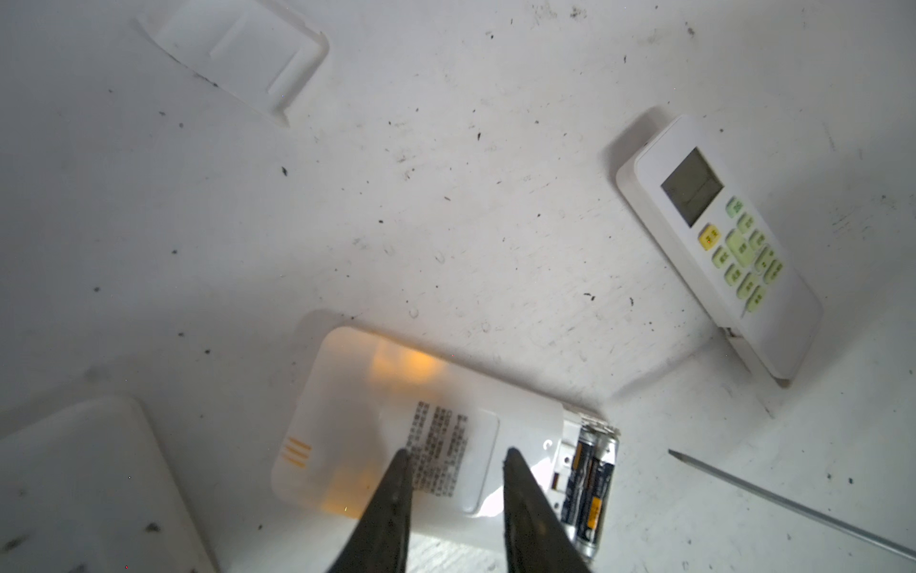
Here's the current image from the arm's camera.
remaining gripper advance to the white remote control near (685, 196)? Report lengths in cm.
9.6 cm
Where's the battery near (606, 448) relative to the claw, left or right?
Right
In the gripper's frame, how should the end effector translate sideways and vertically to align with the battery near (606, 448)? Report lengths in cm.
Right: 6.3 cm, down: 3.0 cm
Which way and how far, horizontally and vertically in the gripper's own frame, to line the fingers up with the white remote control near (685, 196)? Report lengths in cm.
Right: 11.5 cm, up: 5.1 cm
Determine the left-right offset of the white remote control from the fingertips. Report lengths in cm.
Right: 11.5 cm
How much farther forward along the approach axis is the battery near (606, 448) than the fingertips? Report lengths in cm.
2.8 cm
